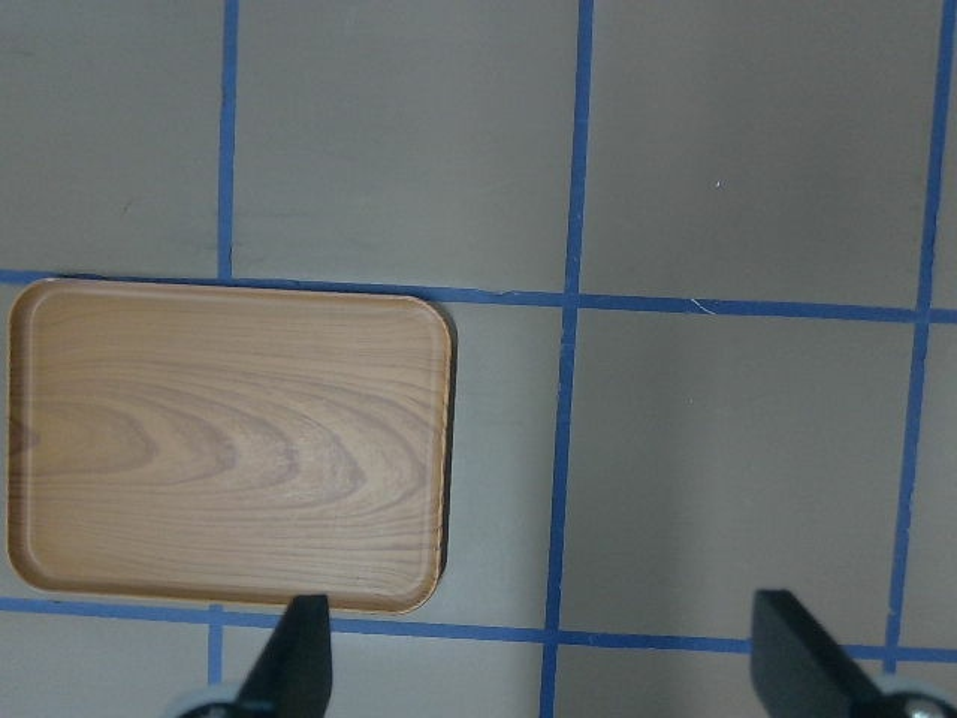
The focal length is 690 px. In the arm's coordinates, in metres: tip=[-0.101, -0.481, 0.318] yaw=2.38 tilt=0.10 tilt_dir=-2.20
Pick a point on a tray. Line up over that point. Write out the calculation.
Tray: at (220, 442)
Where the gripper would land: (510, 435)
Gap right in the image ~ -0.208 m
Gap up in the image ~ -0.001 m
Image right, in the arm's axes = (cos(yaw), sin(yaw)) = (cos(2.38), sin(2.38)) = (-0.724, 0.690)
Image up, in the arm's axes = (-sin(yaw), cos(yaw)) = (-0.690, -0.724)
Move = gap right * image right + gap up * image up = -0.208 * (-0.724, 0.690) + (-0.001) * (-0.690, -0.724) = (0.151, -0.143) m
New position = tip + move = (-0.101, -0.481) + (0.151, -0.143) = (0.050, -0.624) m
Length of the move = sqrt(0.151**2 + (-0.143)**2) = 0.208 m
Already lined up (within 0.02 m)? 0.208 >= 0.02, so no
